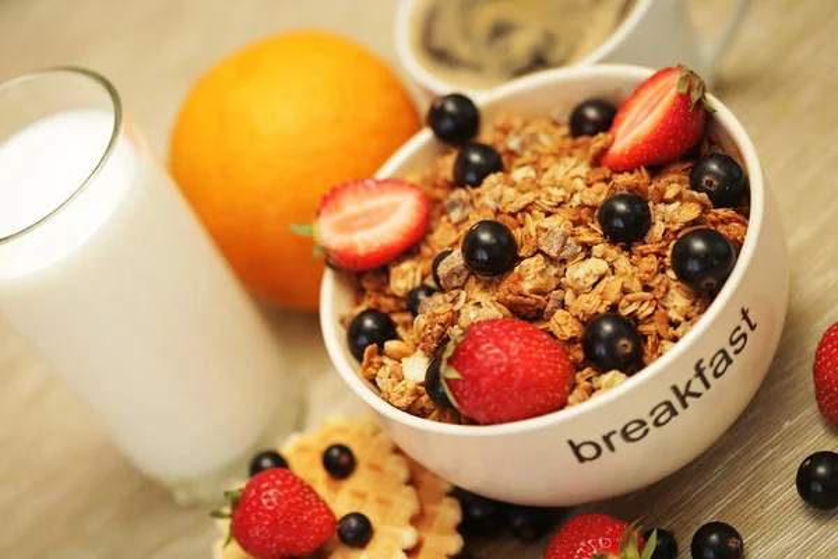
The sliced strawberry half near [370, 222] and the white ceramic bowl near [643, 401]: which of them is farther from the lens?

the sliced strawberry half

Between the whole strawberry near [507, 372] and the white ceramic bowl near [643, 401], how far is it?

around 3 cm

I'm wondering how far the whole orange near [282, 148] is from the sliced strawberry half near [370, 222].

around 7 cm

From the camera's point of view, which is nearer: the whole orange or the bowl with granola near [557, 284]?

the bowl with granola

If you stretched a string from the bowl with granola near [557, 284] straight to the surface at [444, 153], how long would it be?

around 8 cm

